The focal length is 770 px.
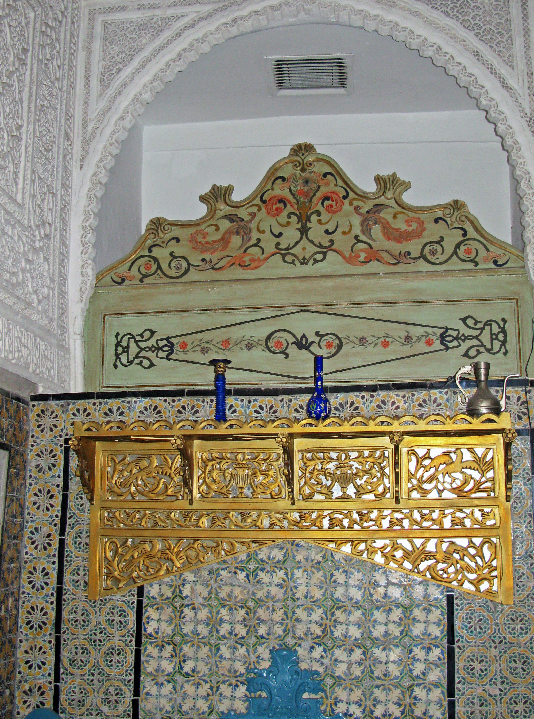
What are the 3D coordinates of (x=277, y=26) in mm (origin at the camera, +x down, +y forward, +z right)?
(-1604, 3667, 50)

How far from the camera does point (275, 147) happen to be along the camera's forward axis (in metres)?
4.24

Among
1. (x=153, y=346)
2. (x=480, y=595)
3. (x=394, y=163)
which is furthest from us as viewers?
(x=394, y=163)

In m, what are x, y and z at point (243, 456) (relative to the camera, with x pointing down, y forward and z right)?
(0.40, 3.14, -0.10)

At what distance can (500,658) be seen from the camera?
293 cm

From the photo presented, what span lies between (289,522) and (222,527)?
0.28 metres

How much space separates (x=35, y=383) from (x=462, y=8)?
257cm

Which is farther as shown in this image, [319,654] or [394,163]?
[394,163]

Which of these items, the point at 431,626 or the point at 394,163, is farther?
the point at 394,163

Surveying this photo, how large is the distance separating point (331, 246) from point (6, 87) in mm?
1506

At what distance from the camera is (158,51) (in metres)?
3.64

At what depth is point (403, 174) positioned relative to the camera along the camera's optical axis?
4.11 m

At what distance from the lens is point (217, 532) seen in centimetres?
310

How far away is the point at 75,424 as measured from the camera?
119 inches

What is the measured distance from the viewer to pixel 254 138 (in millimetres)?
4280

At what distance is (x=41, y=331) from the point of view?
325cm

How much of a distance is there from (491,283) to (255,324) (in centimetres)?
105

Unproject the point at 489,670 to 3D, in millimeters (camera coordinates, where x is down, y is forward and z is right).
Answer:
(1179, 2927, 843)

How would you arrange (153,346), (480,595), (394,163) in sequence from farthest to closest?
(394,163), (153,346), (480,595)

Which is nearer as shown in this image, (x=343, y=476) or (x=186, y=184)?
(x=343, y=476)

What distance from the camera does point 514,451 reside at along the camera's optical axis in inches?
121

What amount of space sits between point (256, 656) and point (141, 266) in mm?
1781

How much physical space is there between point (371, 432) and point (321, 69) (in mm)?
2031
